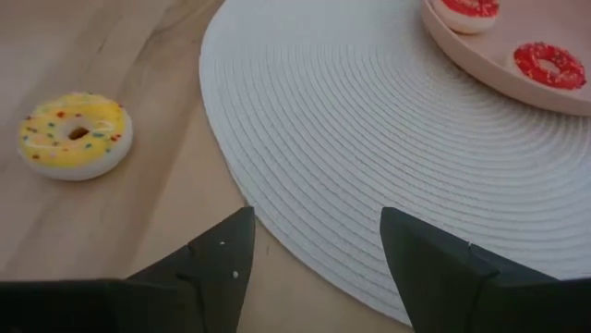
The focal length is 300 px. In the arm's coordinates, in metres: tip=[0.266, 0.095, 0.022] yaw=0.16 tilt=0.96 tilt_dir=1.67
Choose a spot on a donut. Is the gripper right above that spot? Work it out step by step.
Donut: at (77, 129)
Going straight down, the gripper lands at: (310, 252)
Gap right in the image ≈ -0.116 m
Gap up in the image ≈ 0.051 m
Image right, in the arm's axes = (cos(yaw), sin(yaw)) = (cos(0.16), sin(0.16)) = (0.987, 0.159)
Image up, in the arm's axes = (-sin(yaw), cos(yaw)) = (-0.159, 0.987)
Move = gap right * image right + gap up * image up = -0.116 * (0.987, 0.159) + 0.051 * (-0.159, 0.987) = (-0.123, 0.032) m
Goal = tip + move = (0.266, 0.095) + (-0.123, 0.032) = (0.143, 0.127) m
Length of the move = sqrt((-0.123)^2 + 0.032^2) = 0.127 m
Lined up (within 0.02 m)? 0.127 >= 0.02, so no
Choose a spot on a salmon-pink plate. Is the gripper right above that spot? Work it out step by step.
Salmon-pink plate: at (548, 21)
Going straight down, the gripper lands at: (310, 252)
Gap right in the image ≈ 0.219 m
Gap up in the image ≈ 0.213 m
Image right, in the arm's axes = (cos(yaw), sin(yaw)) = (cos(0.16), sin(0.16)) = (0.987, 0.159)
Image up, in the arm's axes = (-sin(yaw), cos(yaw)) = (-0.159, 0.987)
Move = gap right * image right + gap up * image up = 0.219 * (0.987, 0.159) + 0.213 * (-0.159, 0.987) = (0.182, 0.245) m
Goal = tip + move = (0.266, 0.095) + (0.182, 0.245) = (0.448, 0.340) m
Length of the move = sqrt(0.182^2 + 0.245^2) = 0.305 m
Lined up (within 0.02 m)? 0.305 >= 0.02, so no
